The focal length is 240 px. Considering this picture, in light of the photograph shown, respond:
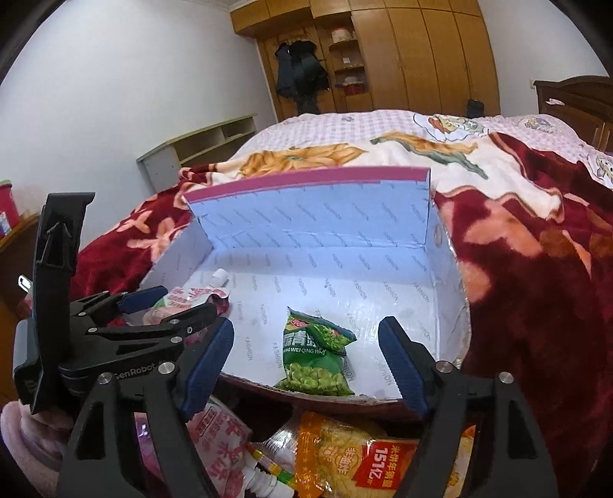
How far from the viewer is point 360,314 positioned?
18.0 centimetres

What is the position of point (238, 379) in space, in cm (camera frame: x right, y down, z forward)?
(-3.8, 6.7, 11.4)

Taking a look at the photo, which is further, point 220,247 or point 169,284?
point 220,247

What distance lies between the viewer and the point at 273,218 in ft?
0.822

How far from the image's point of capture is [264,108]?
272.3 centimetres

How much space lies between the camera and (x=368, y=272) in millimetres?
213

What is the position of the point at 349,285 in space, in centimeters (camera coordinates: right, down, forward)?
(3.8, 2.5, 20.7)

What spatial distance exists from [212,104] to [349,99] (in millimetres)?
1618

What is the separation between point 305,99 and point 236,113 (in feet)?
3.561

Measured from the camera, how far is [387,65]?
182.9cm

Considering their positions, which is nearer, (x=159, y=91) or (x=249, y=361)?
(x=249, y=361)

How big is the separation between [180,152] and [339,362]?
162.8 cm

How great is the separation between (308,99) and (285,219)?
3274 mm

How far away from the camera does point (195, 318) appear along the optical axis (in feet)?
0.513

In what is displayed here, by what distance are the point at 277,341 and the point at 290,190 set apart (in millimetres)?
136

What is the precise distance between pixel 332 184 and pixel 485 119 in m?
1.539

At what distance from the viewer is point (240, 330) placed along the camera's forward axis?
0.196 meters

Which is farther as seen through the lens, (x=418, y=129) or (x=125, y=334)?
(x=418, y=129)

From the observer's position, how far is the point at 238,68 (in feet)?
6.855

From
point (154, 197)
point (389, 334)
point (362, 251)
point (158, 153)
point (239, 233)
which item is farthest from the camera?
point (158, 153)

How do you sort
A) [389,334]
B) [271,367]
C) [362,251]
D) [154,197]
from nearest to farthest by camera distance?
1. [389,334]
2. [271,367]
3. [362,251]
4. [154,197]

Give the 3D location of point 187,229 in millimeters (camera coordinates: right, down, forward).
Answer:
(-150, -35, 269)

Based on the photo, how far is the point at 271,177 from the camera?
21.5 centimetres
